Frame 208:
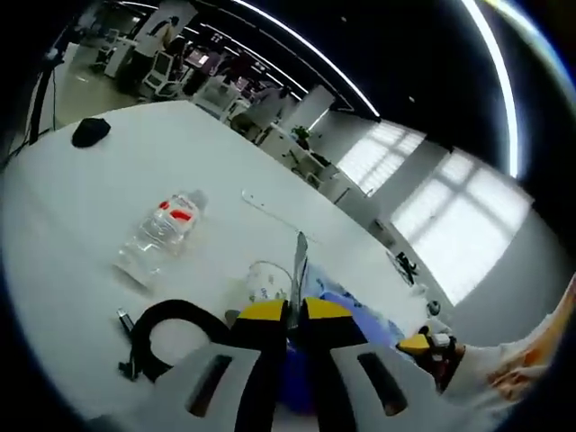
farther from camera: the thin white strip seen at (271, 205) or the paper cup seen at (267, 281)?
the thin white strip
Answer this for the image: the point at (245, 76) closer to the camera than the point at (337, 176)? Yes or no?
yes
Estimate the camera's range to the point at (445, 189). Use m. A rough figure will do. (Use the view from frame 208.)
2.2 m
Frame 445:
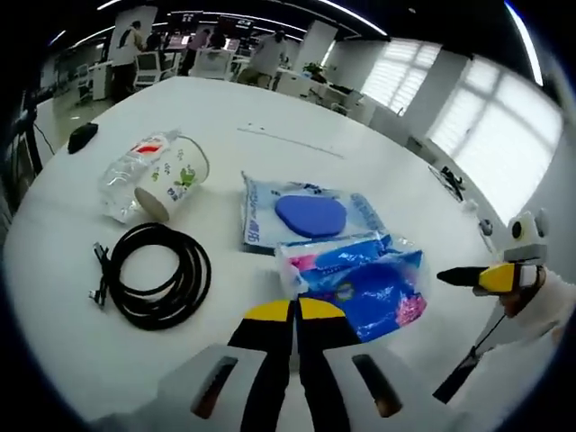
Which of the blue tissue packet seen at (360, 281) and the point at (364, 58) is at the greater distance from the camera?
the point at (364, 58)
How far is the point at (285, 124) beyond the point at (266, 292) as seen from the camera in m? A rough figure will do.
0.3 m
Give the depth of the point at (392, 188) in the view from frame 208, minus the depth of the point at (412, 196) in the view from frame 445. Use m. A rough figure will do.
2.5 m
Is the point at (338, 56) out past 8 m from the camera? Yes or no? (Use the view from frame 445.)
no
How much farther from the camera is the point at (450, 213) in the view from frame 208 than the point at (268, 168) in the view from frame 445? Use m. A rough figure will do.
1.7 m
